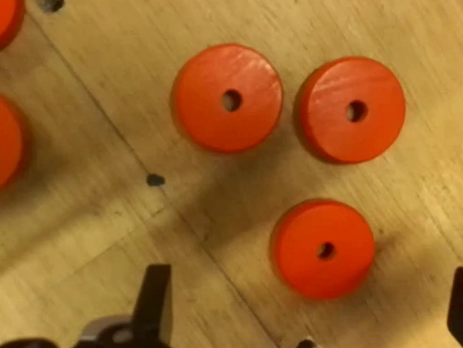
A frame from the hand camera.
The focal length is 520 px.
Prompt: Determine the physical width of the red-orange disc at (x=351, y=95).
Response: 0.037 m

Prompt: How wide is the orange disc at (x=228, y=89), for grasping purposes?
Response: 0.037 m

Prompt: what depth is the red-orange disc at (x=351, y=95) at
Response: 0.179 m

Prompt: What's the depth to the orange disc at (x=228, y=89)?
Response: 0.174 m

